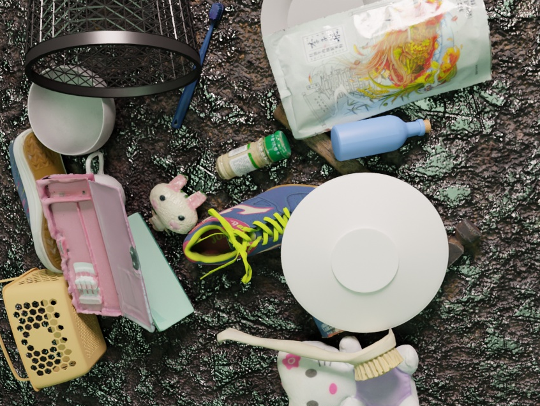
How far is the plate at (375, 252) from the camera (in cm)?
80.0
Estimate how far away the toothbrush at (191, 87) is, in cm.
85.2
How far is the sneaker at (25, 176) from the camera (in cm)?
95.7
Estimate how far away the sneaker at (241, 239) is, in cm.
85.3
